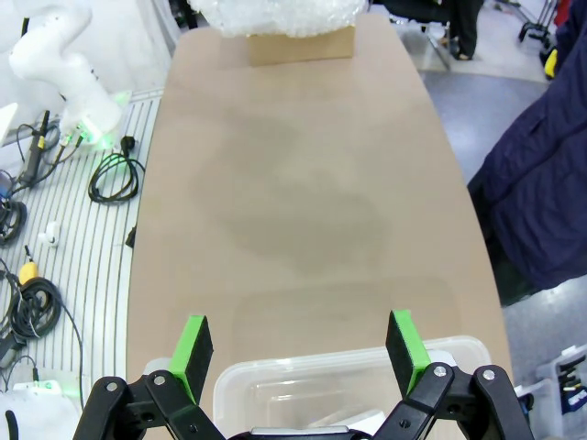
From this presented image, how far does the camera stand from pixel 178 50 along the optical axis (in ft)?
2.568

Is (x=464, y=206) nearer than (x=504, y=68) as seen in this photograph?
Yes

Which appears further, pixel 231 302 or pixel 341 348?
pixel 231 302

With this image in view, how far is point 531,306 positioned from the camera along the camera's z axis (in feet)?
4.197

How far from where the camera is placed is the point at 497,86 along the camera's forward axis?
1942 mm

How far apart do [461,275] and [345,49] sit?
0.550m

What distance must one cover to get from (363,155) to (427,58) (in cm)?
200.5

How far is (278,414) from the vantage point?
1.360 feet

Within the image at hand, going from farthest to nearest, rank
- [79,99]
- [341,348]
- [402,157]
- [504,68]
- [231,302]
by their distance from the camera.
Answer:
[504,68], [79,99], [402,157], [231,302], [341,348]

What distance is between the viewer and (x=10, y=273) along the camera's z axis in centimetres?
64.1

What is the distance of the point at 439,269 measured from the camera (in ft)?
1.605

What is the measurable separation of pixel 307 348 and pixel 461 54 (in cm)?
247.9

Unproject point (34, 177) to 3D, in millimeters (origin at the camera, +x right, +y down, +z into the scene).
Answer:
(-768, -147, 770)

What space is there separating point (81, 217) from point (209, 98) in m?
0.439

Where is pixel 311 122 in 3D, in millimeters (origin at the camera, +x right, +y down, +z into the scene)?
(34, -204, 630)

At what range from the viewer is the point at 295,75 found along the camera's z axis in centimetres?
69.7

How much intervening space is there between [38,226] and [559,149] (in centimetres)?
118.7

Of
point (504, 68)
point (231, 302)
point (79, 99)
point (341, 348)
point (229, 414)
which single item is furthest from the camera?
point (504, 68)

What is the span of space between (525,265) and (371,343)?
0.413 m

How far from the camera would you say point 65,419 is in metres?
0.469

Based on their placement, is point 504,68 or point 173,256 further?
point 504,68

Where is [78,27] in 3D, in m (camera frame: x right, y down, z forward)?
(-0.524, -0.484, 0.585)

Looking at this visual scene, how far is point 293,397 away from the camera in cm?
42.5
